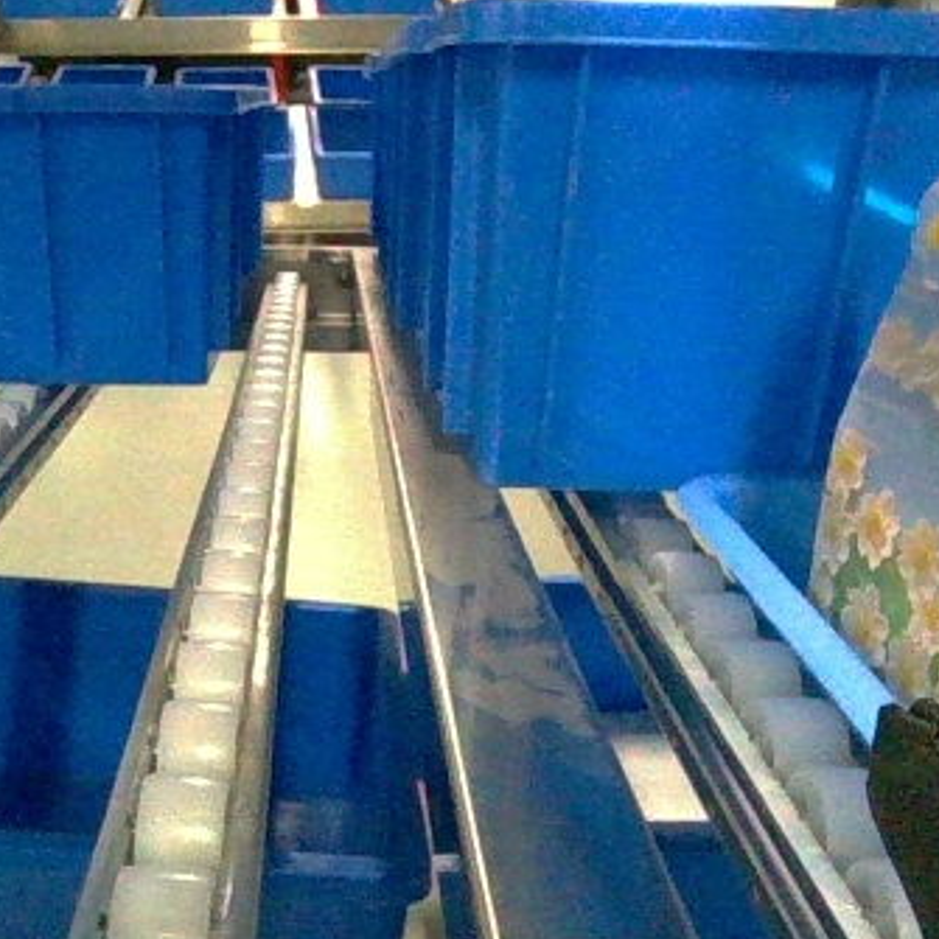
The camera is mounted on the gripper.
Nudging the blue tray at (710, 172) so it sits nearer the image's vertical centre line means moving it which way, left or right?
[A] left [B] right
[A] left
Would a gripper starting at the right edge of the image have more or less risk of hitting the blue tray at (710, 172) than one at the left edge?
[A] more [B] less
[A] more
